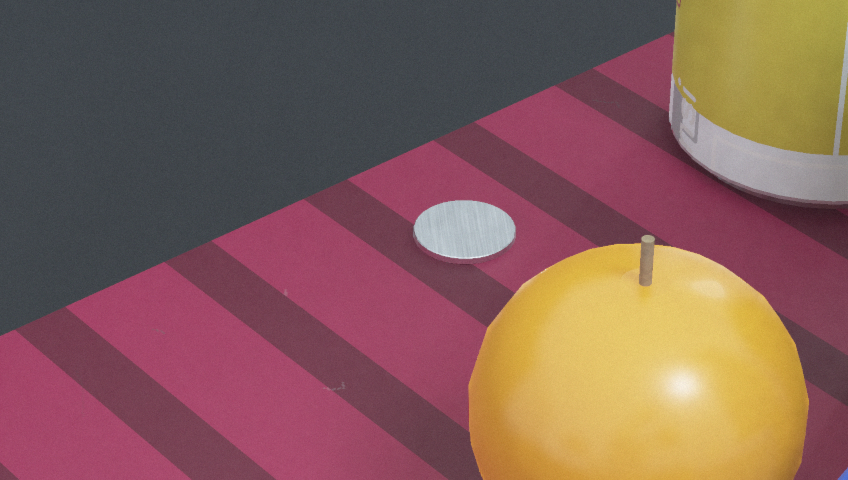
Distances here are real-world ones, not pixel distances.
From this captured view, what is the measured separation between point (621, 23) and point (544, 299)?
1.972ft

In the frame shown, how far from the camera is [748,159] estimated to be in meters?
0.613

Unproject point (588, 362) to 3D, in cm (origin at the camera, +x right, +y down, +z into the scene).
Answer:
(3.1, 2.3, 47.7)

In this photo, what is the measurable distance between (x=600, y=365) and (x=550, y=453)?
0.75 inches

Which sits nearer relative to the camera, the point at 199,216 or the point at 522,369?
the point at 522,369

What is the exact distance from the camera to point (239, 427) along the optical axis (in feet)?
1.803

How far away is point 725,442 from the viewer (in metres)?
0.476

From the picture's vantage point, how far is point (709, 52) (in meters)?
0.608

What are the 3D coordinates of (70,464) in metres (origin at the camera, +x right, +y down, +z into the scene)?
(-0.074, 0.047, 0.539)

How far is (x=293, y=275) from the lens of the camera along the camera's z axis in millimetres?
595

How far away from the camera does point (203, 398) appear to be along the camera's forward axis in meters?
0.558

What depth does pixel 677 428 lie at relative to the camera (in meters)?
0.473

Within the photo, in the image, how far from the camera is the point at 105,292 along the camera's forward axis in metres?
0.590

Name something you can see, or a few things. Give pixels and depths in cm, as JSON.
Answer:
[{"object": "coin", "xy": [464, 232], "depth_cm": 60.6}]

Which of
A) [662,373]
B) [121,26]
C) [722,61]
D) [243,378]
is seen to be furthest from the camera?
[121,26]

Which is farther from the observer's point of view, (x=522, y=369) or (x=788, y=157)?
(x=788, y=157)

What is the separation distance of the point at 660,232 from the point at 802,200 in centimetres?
3.5

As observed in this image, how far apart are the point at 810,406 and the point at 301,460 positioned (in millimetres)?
111
